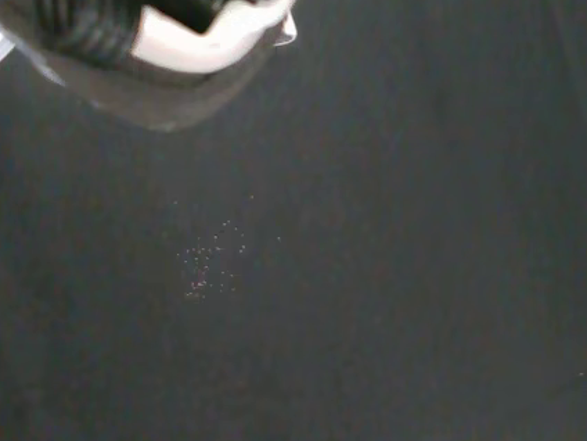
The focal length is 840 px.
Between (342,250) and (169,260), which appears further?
(342,250)

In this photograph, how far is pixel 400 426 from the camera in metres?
0.437

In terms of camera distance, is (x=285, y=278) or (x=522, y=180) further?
(x=522, y=180)

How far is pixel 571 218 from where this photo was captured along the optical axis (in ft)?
1.788

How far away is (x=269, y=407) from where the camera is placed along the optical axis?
39.3cm

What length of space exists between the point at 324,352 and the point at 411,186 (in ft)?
0.363

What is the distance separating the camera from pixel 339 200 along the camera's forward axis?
1.428 feet

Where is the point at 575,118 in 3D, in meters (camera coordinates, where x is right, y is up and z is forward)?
(0.188, 0.068, 0.562)

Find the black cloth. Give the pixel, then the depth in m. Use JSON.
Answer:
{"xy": [460, 309], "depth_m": 0.474}

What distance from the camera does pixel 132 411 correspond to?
35.5 centimetres

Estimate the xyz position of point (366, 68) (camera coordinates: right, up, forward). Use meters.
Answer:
(0.040, 0.083, 0.459)

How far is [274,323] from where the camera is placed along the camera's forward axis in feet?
1.317

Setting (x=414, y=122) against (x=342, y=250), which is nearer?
(x=342, y=250)

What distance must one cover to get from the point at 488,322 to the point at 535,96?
0.155m

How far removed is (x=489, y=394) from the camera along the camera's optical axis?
0.478m

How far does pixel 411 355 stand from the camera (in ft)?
1.473

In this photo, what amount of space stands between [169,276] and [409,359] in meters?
0.146

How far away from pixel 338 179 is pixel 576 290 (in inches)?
7.83
